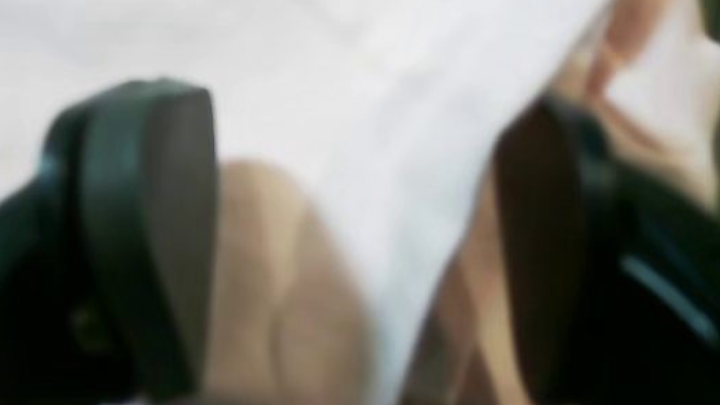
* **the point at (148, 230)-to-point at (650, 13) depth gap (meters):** 0.06
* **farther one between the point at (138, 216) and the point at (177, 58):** point at (177, 58)
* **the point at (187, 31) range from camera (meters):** 0.13
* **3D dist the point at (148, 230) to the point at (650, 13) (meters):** 0.10
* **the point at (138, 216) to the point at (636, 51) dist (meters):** 0.10
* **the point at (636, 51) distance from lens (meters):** 0.14
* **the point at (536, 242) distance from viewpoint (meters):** 0.09
